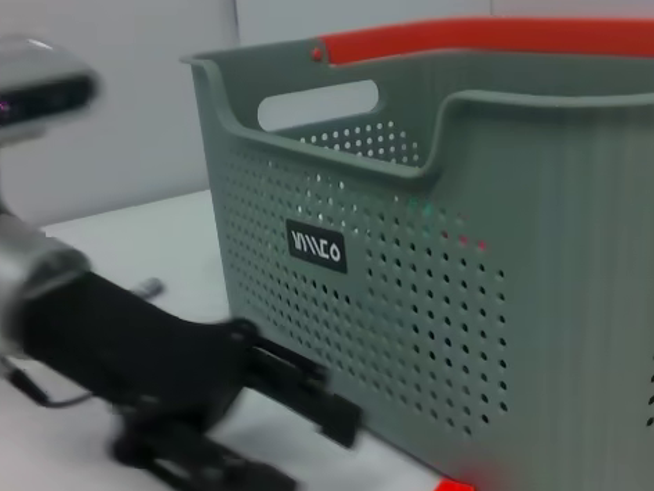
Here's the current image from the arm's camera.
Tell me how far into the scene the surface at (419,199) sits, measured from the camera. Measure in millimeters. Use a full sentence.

Looking through the camera, the surface at (419,199) is about 373 mm away.

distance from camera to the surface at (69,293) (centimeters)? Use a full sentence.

The depth of the surface at (69,293) is 39.1 cm.

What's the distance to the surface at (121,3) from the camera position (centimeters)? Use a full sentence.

The distance between the lens and the surface at (121,3) is 90.6 cm.

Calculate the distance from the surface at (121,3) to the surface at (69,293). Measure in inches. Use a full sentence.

The distance separating the surface at (121,3) and the surface at (69,293) is roughly 23.5 in.

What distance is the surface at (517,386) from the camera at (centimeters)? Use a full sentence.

The depth of the surface at (517,386) is 36.2 cm.

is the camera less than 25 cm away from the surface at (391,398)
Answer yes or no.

no

